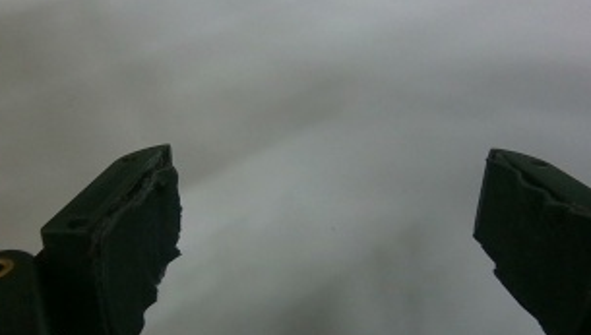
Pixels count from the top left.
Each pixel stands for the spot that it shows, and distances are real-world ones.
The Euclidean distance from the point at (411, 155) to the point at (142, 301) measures 16 cm.
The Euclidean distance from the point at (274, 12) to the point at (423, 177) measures 17 cm.
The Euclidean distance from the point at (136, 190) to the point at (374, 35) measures 23 cm.
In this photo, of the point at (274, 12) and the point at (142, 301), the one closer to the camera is the point at (142, 301).
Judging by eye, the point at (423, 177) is 20 cm from the camera.
